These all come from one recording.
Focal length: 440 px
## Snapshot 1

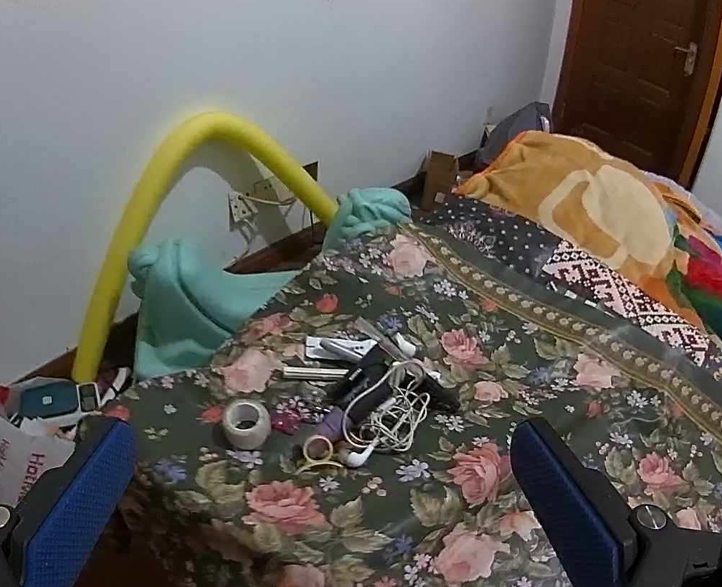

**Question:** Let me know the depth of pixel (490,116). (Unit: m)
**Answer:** ~2.067 m

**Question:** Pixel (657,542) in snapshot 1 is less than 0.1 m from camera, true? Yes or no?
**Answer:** Yes

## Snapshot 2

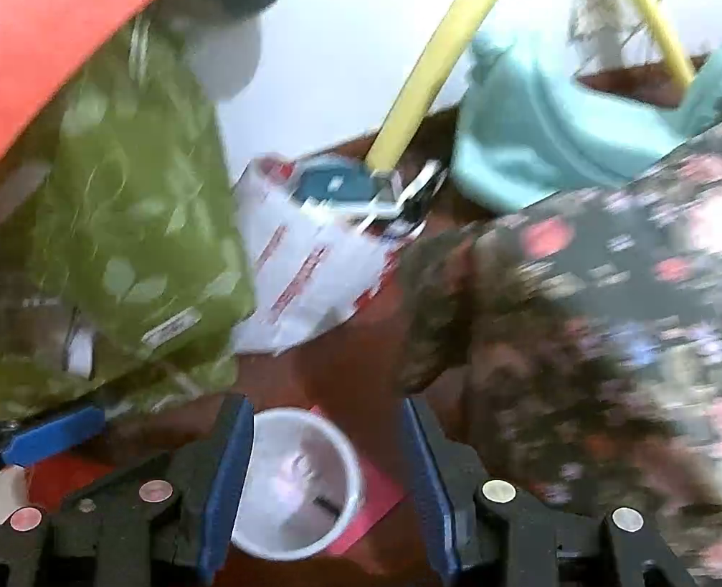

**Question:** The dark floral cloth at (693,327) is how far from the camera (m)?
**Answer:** ~0.201 m

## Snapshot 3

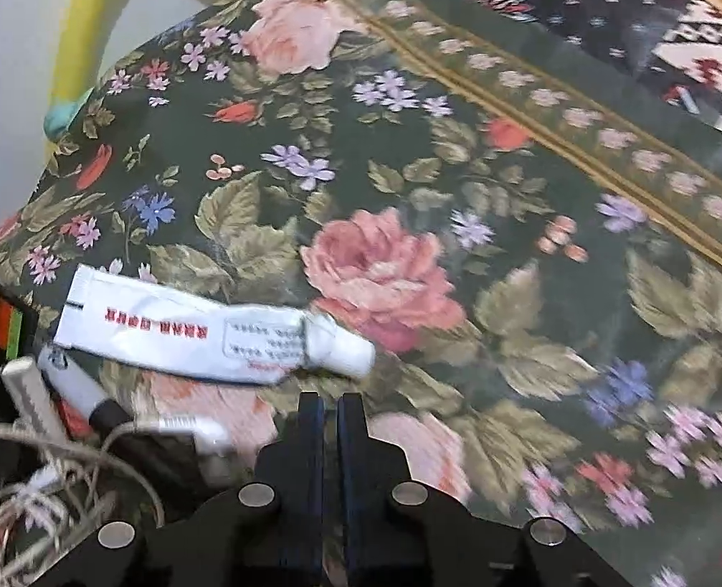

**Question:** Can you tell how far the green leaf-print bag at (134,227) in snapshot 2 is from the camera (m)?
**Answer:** ~0.296 m

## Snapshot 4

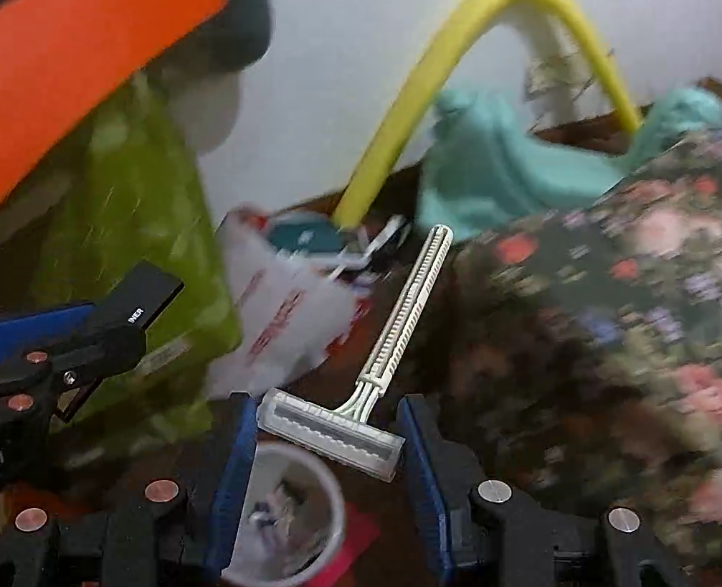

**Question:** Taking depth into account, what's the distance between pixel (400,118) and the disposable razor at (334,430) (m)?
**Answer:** ~0.821 m

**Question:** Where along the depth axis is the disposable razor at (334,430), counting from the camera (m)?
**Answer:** ~0.115 m

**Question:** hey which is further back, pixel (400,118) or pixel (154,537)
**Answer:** Pixel (400,118)

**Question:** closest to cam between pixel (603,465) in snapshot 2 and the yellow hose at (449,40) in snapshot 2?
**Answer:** Pixel (603,465) in snapshot 2

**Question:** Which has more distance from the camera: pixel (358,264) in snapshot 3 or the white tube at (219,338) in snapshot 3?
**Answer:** Pixel (358,264) in snapshot 3

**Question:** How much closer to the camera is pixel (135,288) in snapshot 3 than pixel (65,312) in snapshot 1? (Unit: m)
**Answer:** 0.695 m

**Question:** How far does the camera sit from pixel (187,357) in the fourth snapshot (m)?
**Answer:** ~0.423 m

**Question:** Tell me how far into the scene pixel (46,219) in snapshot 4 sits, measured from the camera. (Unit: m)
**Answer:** ~0.252 m

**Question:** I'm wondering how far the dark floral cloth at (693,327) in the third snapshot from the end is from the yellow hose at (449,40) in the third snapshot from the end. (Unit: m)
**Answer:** ~0.683 m

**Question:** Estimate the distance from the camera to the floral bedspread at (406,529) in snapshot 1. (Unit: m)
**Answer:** ~0.281 m

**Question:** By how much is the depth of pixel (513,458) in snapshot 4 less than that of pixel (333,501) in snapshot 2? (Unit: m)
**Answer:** 0.316 m

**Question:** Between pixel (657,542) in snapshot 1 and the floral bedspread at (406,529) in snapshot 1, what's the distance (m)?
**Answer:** ~0.251 m

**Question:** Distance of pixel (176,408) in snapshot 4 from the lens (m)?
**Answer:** ~0.657 m

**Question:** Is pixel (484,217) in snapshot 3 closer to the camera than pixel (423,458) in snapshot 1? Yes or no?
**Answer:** Yes

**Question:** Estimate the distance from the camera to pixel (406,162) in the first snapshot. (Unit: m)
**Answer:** ~1.649 m

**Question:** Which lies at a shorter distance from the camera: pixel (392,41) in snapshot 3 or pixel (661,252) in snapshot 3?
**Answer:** Pixel (661,252) in snapshot 3

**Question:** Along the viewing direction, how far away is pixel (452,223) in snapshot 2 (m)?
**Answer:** ~0.838 m

